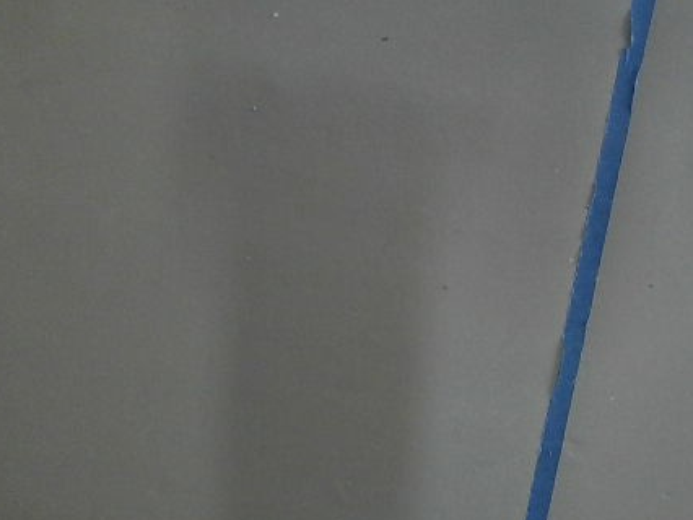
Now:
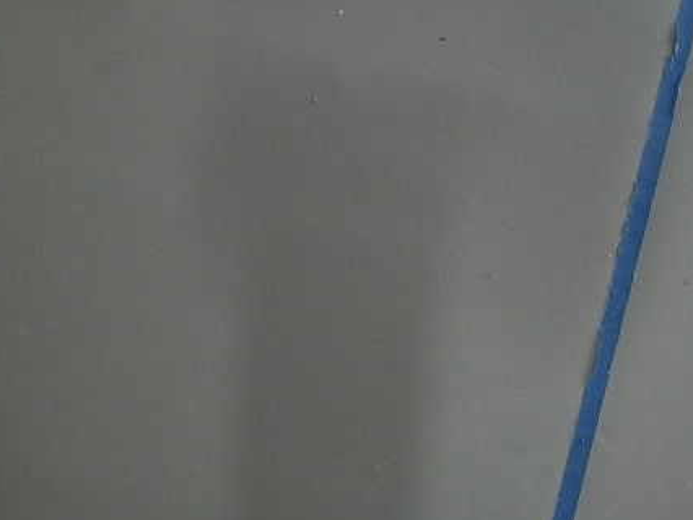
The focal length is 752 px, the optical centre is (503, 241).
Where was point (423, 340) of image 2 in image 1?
[380, 355]
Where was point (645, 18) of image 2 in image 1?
[597, 9]
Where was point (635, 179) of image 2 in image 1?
[593, 180]
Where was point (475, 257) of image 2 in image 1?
[430, 267]
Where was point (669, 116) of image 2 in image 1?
[627, 111]
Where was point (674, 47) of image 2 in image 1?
[629, 39]
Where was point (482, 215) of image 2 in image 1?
[435, 223]
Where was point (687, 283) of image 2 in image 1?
[652, 286]
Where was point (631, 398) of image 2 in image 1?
[599, 408]
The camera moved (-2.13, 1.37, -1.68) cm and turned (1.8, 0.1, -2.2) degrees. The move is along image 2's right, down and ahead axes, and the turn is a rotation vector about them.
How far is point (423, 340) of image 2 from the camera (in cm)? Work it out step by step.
Match in image 1: (380, 355)
Lens distortion: small
With the camera's turn undone = (380, 355) rotated by (-1.8, -0.1, 2.2) degrees = (373, 374)
Shift in x = 373 - 423 = -50 px
Pixels from centre = 373 - 503 = -130 px
Depth = (focal length · move right - pixels from centre · move ahead) / shift = (752 · (-2.13) - (-130) · (-1.68)) / (-50) = (-1601.76 - 218.4) / (-50) = -1820.16 / (-50) = 36.4 cm
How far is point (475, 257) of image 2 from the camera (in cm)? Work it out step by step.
Match in image 1: (430, 267)
Lens distortion: small
With the camera's turn undone = (430, 267) rotated by (-1.8, -0.1, 2.2) degrees = (427, 288)
Shift in x = 427 - 475 = -48 px
Pixels from centre = 427 - 503 = -76 px
Depth = (focal length · move right - pixels from centre · move ahead) / shift = (752 · (-2.13) - (-76) · (-1.68)) / (-48) = (-1601.76 - 127.68) / (-48) = -1729.44 / (-48) = 36.0 cm
